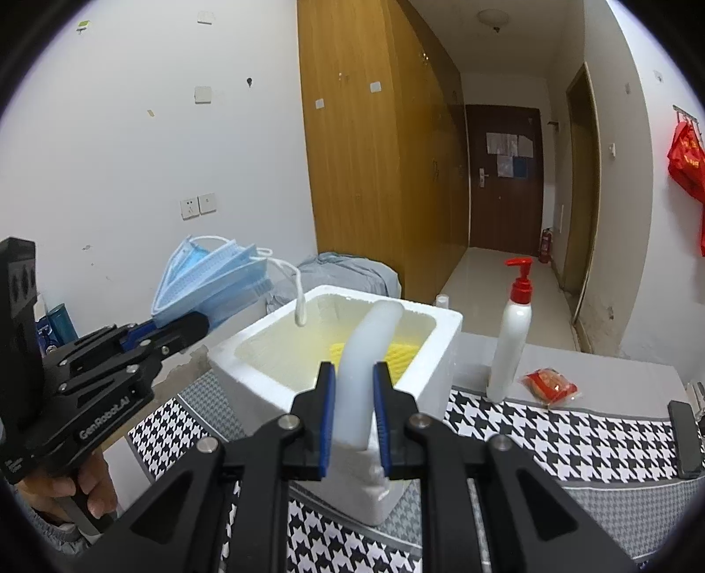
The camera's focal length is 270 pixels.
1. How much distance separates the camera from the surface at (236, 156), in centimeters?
Estimated at 105.9 cm.
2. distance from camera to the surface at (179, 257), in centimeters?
Its depth is about 16.6 cm.
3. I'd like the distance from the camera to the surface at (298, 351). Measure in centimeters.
About 29.4 cm.
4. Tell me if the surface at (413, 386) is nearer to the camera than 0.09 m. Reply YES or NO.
NO
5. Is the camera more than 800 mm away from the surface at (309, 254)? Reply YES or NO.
YES
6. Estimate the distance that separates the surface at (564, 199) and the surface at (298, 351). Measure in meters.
Roughly 3.174 m in a straight line.
